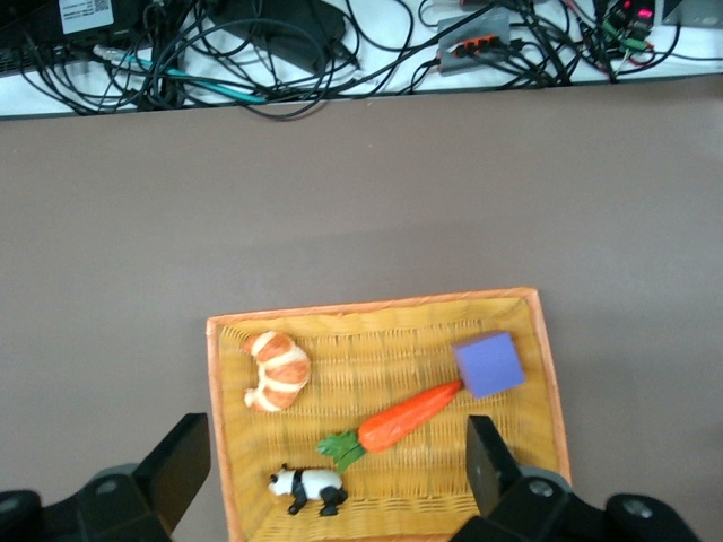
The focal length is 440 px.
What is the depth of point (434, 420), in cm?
55.7
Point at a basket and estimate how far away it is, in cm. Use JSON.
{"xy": [377, 352], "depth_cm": 57.3}
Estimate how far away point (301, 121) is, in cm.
60.7
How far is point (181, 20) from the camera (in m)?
0.621
